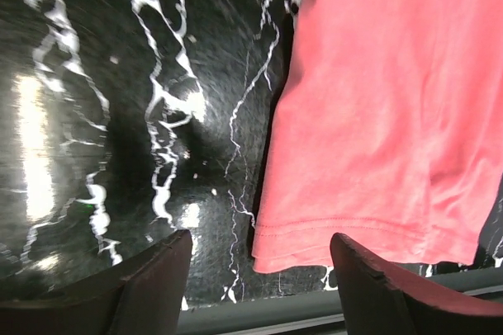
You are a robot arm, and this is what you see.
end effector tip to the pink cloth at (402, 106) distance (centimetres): 13.9
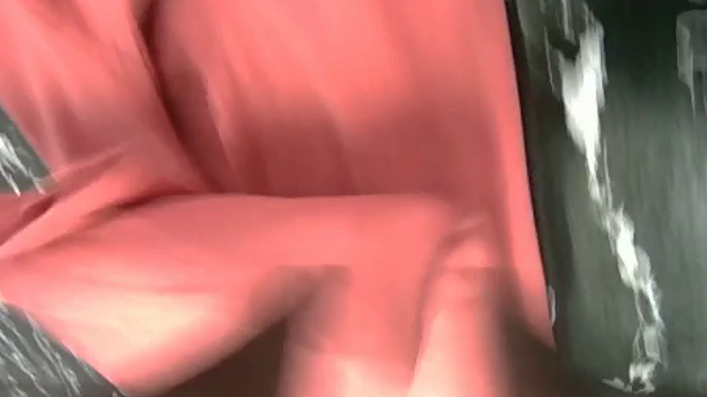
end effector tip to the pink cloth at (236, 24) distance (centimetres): 12.5
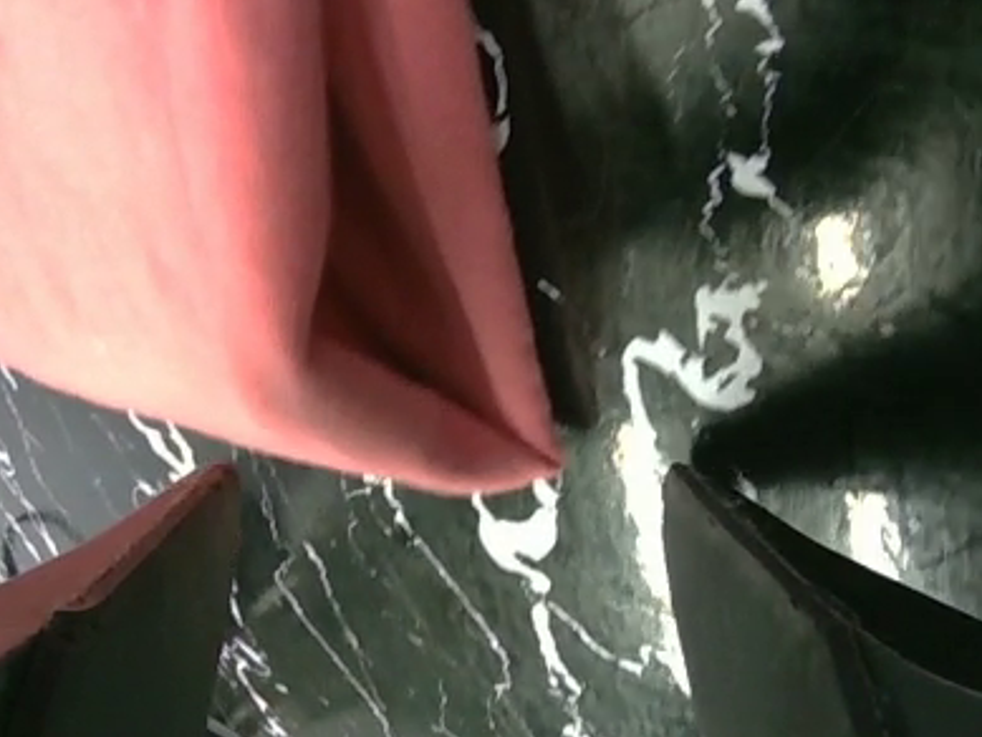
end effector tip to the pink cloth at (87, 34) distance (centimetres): 8.8
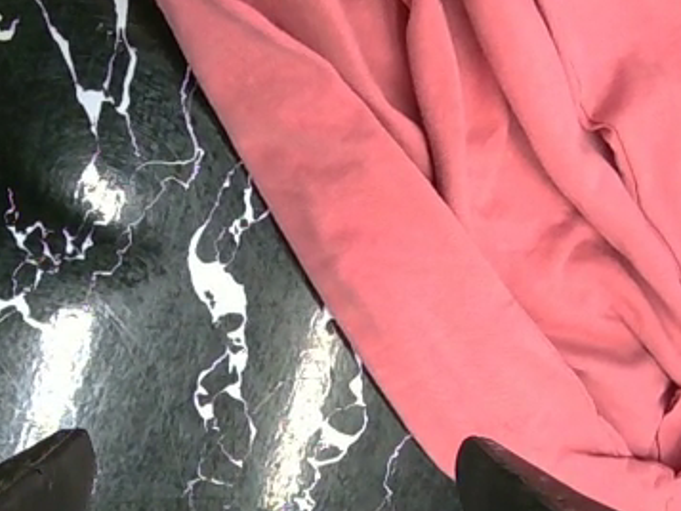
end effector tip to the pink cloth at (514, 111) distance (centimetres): 18.2
